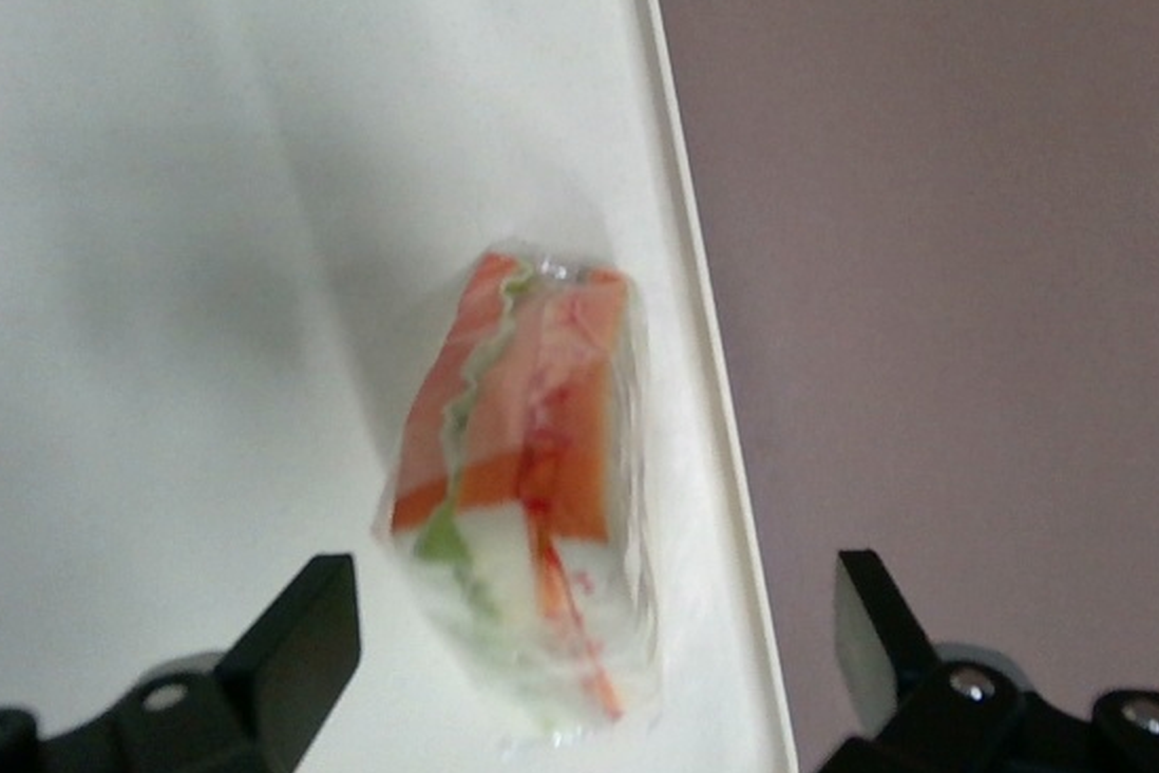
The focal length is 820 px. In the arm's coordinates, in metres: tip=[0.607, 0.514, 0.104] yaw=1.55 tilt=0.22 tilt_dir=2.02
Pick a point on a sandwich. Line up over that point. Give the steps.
Sandwich: pixel (526, 478)
Going straight down, the gripper lands at: (600, 548)
Gap right in the picture: about -0.013 m
Gap up in the picture: about 0.015 m
Picture right, in the arm's axes = (cos(yaw), sin(yaw)) = (cos(1.55), sin(1.55)) = (0.021, 1.000)
Picture up, in the arm's axes = (-sin(yaw), cos(yaw)) = (-1.000, 0.021)
Move = gap right * picture right + gap up * picture up = -0.013 * (0.021, 1.000) + 0.015 * (-1.000, 0.021) = (-0.015, -0.013) m
Goal = tip + move = (0.607, 0.514) + (-0.015, -0.013) = (0.592, 0.501) m
Distance to move = sqrt((-0.015)^2 + (-0.013)^2) = 0.01985 m
Already lined up (within 0.02 m)? 0.01985 < 0.02, so yes
